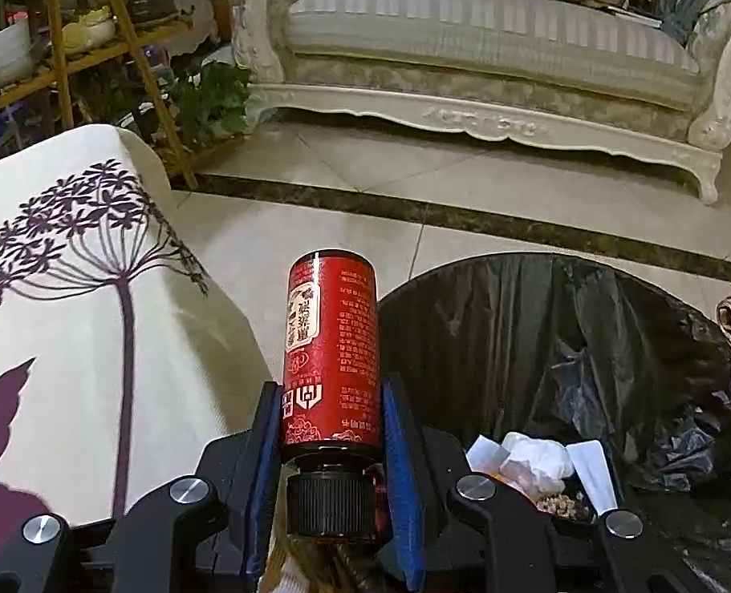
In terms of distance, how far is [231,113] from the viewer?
4.079 feet

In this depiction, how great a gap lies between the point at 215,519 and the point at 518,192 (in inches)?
54.82

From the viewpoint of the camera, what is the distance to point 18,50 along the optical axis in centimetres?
80.4

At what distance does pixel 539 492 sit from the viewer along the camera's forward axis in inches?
9.91

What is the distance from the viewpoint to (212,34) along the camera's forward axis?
7.735 ft

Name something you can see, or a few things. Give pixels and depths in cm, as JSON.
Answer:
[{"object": "white sofa", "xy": [485, 32], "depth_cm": 117.7}, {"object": "round trash bin", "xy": [565, 314], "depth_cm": 32.0}, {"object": "red bottle", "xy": [330, 349], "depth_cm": 11.1}]

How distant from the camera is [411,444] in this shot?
0.093 meters

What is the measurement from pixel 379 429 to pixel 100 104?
52.13 inches

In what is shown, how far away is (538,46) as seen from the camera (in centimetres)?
116.1

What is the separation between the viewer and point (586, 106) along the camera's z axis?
1273 millimetres

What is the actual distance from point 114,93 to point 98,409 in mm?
1247

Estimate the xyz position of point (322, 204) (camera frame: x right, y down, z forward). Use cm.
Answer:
(-11.2, -24.5, 129.8)

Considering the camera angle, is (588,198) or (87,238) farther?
(588,198)

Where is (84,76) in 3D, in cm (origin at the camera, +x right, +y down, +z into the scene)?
(-70.0, -55.2, 100.0)

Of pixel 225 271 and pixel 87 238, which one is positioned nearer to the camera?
pixel 87 238

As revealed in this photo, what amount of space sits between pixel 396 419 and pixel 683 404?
285mm

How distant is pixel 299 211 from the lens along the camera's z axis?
1.279 m

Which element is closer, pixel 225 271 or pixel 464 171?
pixel 225 271
